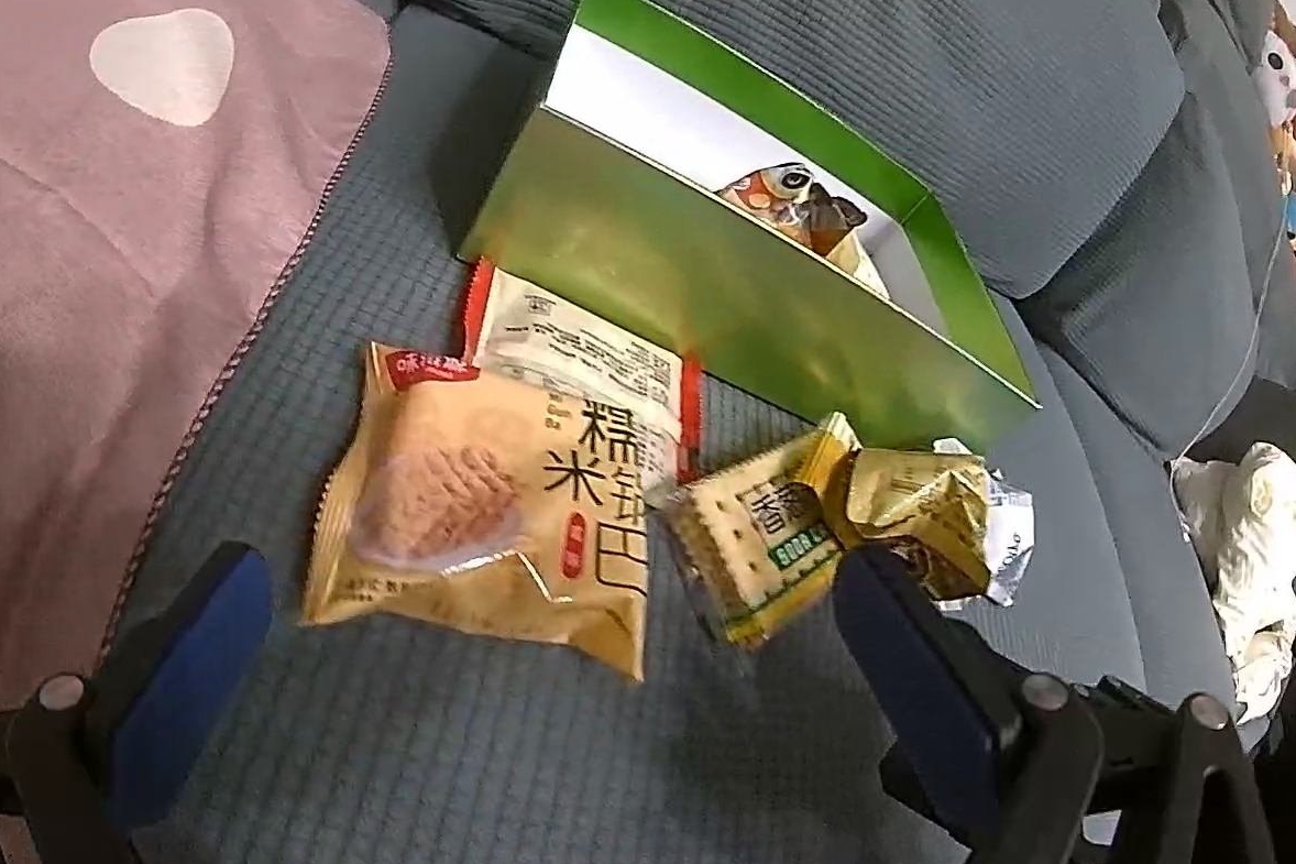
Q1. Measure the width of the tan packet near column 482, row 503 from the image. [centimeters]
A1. 8 cm, roughly.

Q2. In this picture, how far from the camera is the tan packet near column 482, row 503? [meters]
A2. I'd estimate 0.16 m.

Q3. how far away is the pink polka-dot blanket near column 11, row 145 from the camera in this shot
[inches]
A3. I'd say 6 in.

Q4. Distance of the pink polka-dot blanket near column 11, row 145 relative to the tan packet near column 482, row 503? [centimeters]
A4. Looks like 20 cm.

